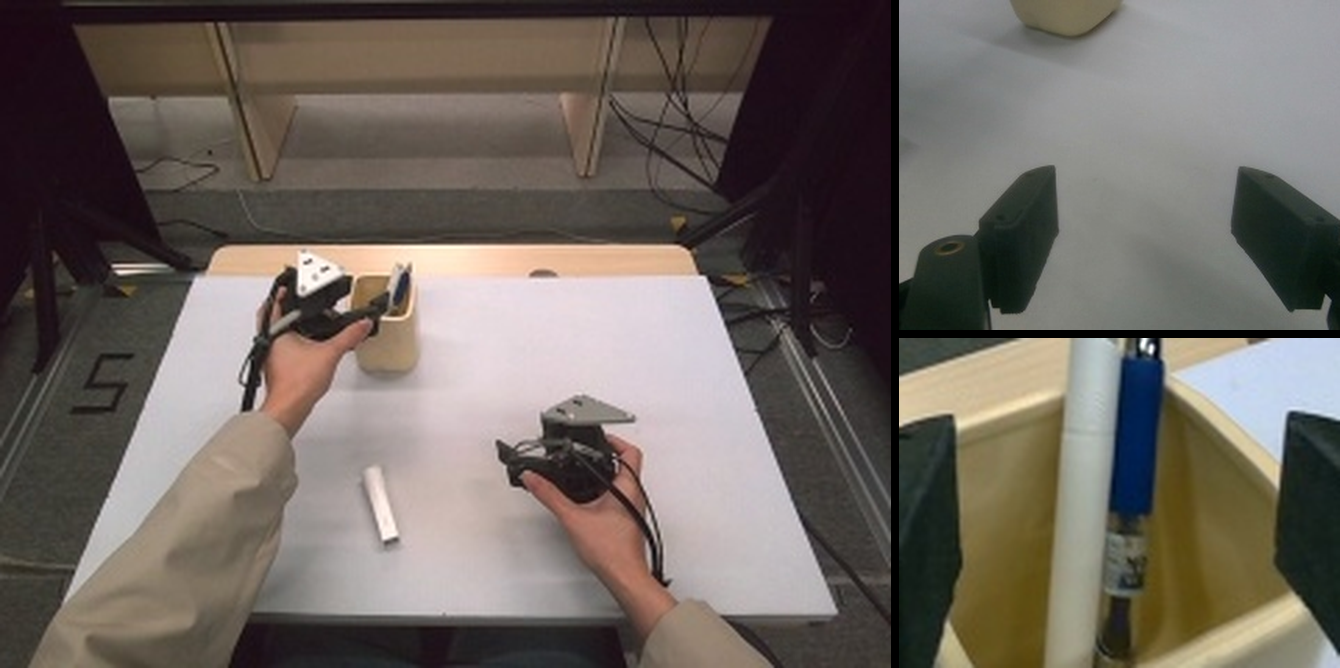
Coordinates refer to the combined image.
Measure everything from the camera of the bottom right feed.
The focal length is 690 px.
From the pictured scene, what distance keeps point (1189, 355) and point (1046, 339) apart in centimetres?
9.0

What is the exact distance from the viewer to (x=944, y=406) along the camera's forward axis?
0.374 metres

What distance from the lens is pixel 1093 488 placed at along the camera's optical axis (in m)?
0.167

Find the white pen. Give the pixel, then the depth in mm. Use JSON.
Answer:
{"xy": [1078, 513], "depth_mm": 168}

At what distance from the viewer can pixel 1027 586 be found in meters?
0.205

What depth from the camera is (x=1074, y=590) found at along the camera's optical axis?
0.171m

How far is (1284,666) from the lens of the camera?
0.447ft

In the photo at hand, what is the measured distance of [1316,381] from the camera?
0.362 m

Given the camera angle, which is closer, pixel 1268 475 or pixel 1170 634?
pixel 1268 475

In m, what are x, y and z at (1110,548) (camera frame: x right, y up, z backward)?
(-0.003, -0.011, -0.175)

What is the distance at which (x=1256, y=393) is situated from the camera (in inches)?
13.92

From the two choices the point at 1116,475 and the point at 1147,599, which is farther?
the point at 1147,599

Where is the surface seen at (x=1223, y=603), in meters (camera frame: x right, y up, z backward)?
(0.027, -0.026, -0.189)

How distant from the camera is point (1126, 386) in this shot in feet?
0.544

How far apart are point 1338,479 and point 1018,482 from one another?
0.107 metres

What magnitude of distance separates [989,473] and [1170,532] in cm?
5.6

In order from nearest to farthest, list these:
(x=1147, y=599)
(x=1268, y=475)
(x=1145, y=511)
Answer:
(x=1268, y=475), (x=1145, y=511), (x=1147, y=599)

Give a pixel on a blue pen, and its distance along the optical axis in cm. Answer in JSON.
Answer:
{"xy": [1128, 466], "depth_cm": 16.9}
